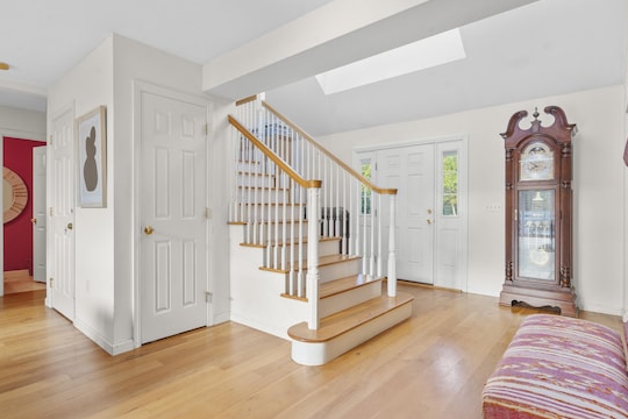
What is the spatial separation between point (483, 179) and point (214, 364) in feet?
12.2

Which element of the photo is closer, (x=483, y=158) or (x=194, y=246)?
(x=194, y=246)

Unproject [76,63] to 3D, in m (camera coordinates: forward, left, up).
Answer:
(3.02, 2.11, 1.29)

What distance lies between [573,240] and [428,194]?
1.65m

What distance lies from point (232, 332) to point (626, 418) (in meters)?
2.55

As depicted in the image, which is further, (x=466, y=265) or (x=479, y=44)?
(x=466, y=265)

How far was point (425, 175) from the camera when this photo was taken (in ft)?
16.1

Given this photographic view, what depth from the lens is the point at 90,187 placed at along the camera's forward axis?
279 cm

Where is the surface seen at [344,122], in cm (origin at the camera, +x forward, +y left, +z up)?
(541, -46, 132)

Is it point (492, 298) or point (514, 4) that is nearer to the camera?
point (514, 4)

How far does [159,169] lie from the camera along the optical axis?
281 centimetres

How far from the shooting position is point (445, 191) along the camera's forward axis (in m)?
4.75

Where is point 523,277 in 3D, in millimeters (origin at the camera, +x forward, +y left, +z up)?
(3898, -2247, -733)

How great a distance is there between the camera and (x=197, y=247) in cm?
307

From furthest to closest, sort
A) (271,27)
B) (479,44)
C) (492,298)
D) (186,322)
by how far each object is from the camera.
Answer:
(492,298)
(479,44)
(186,322)
(271,27)

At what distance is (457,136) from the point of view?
15.1ft

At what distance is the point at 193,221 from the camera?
3.04 meters

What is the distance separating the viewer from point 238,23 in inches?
97.3

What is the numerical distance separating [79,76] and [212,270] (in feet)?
6.78

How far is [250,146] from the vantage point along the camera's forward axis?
350cm

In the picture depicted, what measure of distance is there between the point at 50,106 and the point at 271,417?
378cm

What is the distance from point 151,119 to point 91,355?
1.84 metres

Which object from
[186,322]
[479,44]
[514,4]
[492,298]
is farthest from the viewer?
[492,298]
